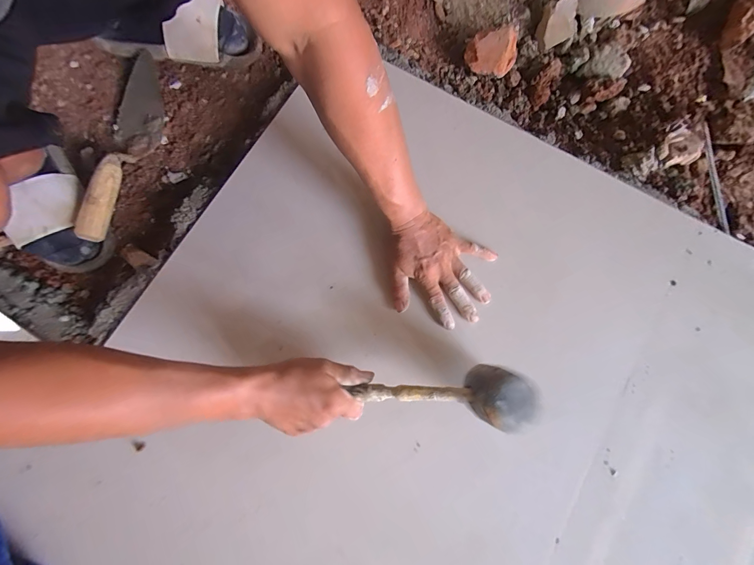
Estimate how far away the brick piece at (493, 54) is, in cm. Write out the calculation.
Edges: (501, 26), (501, 77)
True span ≈ 8.6 cm
Apparent span = 77 - 26 = 51 px
Focal length ≈ 320 px
Distance from the camera = focal length · true span / apparent span = 320 · 8.6 / 51 = 54.0 cm
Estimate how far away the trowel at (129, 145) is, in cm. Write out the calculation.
Edges: (154, 61), (88, 240)
True span ≈ 29.4 cm
Apparent span = √((154 - 88)² + (240 - 61)²) = 191 px
Distance from the camera = focal length · true span / apparent span = 320 · 29.4 / 191 = 49.3 cm
